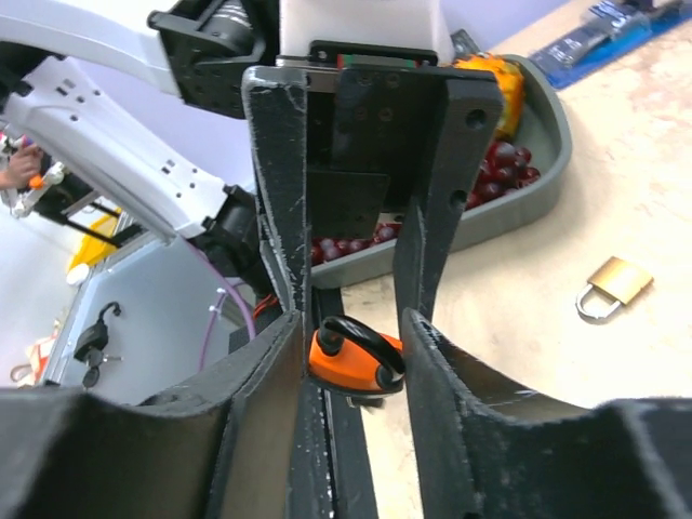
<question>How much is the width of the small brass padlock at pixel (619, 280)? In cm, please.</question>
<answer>It measures about 3.3 centimetres.</answer>
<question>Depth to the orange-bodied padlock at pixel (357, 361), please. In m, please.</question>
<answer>Roughly 0.168 metres from the viewpoint.</answer>
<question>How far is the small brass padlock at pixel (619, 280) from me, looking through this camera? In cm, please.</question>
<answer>34.5 centimetres from the camera.</answer>
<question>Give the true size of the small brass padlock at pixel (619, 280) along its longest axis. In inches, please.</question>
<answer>It's about 2.3 inches long.</answer>
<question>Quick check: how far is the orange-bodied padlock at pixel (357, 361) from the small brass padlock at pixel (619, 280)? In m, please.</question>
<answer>Straight line: 0.280 metres.</answer>
